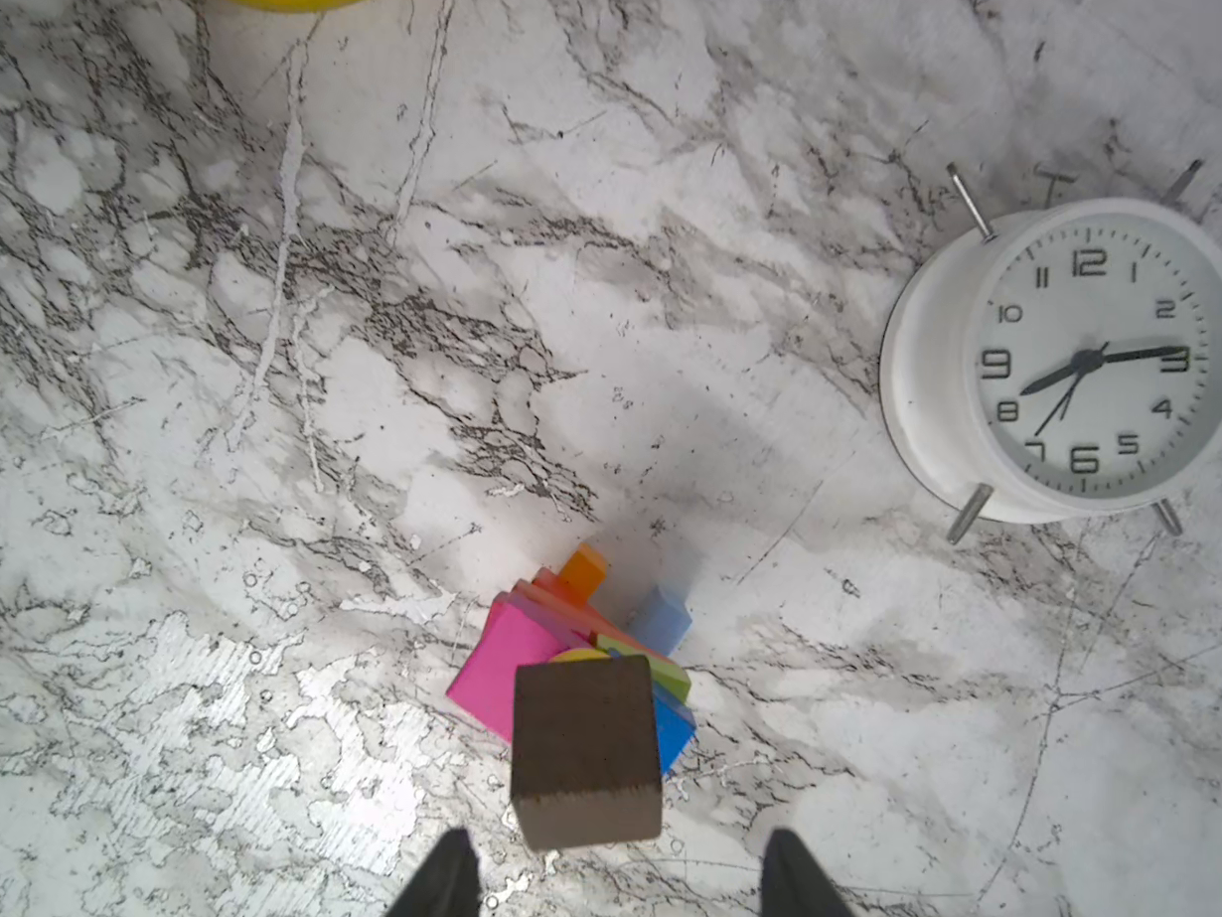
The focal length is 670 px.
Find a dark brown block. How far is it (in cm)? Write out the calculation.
Location: (587, 793)
Edges: (512, 759), (657, 747)
Apparent size = √((657 - 512)² + (759 - 747)²) = 145 px
Actual size ≈ 2.9 cm
Distance from the camera = focal length · actual size / apparent size = 670 · 2.9 / 145 = 13.4 cm
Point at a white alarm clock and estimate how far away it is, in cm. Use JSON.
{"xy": [1071, 329], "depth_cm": 23.5}
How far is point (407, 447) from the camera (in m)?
0.278
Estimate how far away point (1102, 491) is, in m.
0.238
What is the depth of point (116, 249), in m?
0.274
